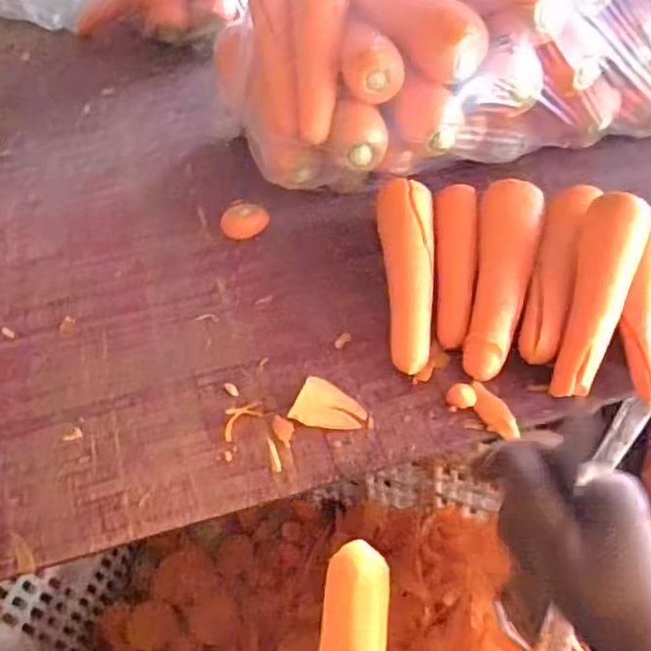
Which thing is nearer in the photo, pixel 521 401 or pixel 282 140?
pixel 521 401

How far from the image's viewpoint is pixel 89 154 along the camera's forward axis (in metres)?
0.809

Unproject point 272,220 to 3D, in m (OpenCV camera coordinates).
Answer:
(-0.057, -0.113, 0.705)

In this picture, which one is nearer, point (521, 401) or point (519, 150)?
point (521, 401)

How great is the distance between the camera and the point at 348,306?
628mm

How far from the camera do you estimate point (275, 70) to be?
2.083 feet

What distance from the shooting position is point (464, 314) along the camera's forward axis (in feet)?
1.920

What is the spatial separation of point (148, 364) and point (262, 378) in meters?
0.109

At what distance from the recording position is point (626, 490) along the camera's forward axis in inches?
12.02

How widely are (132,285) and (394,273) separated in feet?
0.878

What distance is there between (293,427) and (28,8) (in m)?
0.891

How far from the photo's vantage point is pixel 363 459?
52.4 centimetres

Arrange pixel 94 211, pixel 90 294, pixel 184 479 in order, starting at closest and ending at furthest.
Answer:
pixel 184 479 → pixel 90 294 → pixel 94 211

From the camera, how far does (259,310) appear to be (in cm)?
63.3

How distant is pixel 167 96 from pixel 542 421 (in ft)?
2.142

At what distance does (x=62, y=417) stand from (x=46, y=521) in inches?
3.80

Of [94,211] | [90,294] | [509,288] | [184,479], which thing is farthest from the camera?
[94,211]

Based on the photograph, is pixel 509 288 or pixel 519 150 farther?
pixel 519 150

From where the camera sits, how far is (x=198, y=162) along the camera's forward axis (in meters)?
0.775

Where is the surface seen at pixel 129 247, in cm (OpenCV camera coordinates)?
(-20.7, -8.2, 69.2)

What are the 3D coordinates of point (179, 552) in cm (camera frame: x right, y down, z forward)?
(-18.5, 28.9, 80.6)

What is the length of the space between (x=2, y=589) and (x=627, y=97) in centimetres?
78.3

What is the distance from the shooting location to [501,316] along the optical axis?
1.835 feet
